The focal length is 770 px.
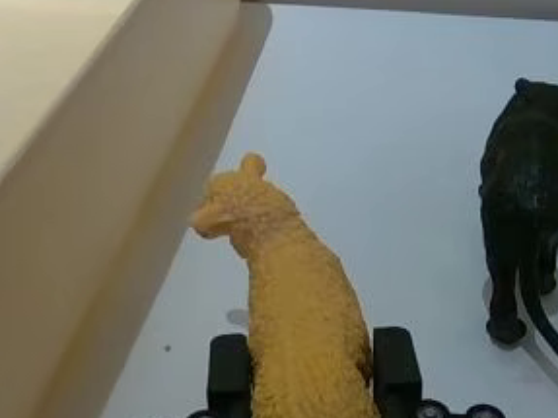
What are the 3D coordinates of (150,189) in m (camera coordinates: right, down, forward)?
(-0.045, -0.007, 0.271)

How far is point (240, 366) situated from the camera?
0.532 ft

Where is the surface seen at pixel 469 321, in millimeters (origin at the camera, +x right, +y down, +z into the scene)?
(58, 35, 234)

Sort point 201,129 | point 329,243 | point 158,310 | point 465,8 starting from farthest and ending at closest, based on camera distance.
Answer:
1. point 465,8
2. point 201,129
3. point 329,243
4. point 158,310

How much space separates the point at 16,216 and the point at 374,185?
0.473 ft

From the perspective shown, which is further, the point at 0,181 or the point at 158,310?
the point at 158,310

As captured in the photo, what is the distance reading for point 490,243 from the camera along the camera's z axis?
209 mm

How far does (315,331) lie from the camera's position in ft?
0.544

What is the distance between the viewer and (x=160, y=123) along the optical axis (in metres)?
0.263

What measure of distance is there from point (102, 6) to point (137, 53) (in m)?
0.172

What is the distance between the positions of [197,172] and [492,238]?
0.123 m

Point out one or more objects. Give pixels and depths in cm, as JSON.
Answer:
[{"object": "yellow toy", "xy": [296, 302], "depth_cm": 17.1}]

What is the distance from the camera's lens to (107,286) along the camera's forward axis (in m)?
0.244

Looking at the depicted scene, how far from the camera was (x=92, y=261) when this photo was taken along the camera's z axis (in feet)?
0.742

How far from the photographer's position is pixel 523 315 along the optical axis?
23.3 cm

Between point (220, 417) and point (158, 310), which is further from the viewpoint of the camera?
point (158, 310)

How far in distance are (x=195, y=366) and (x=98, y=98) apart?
0.264 feet

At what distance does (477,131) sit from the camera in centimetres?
30.3
